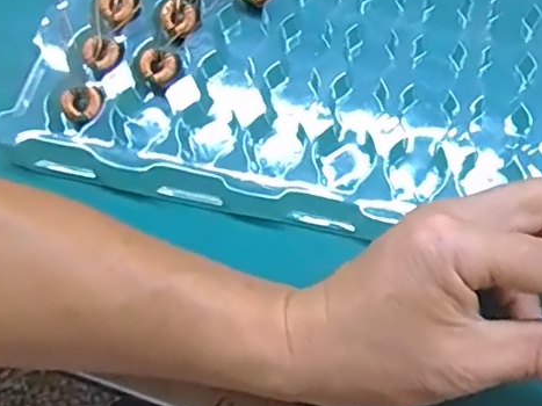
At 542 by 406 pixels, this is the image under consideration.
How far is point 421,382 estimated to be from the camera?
24.8cm

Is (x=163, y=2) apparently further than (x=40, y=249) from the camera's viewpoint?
Yes

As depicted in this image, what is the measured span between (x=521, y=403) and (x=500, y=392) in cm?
1.0

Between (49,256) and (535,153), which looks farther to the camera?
(535,153)

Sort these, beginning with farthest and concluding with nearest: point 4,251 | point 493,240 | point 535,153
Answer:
point 535,153 > point 4,251 > point 493,240

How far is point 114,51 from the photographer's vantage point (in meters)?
0.366

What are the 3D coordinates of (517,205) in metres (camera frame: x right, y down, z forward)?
(0.102, 0.001, 0.262)

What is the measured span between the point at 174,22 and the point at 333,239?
0.153 m

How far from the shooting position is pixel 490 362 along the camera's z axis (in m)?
0.246

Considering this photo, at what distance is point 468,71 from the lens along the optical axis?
347 mm

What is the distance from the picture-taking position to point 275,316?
27.1 cm

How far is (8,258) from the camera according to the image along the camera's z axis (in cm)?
28.0

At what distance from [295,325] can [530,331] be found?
0.092m

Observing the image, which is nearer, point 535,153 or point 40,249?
point 40,249

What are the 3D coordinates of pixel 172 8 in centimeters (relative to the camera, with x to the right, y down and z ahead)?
(-5.6, -11.1, 36.6)

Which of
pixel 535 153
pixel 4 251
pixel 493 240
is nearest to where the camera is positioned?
pixel 493 240

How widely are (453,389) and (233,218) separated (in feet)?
0.479

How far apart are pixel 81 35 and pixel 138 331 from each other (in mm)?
185

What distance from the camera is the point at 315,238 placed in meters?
0.340

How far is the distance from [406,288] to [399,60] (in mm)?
155

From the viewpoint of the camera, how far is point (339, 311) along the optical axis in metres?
0.261

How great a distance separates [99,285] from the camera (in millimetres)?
281

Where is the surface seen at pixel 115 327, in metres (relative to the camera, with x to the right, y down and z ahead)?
(-0.062, 0.049, 0.279)
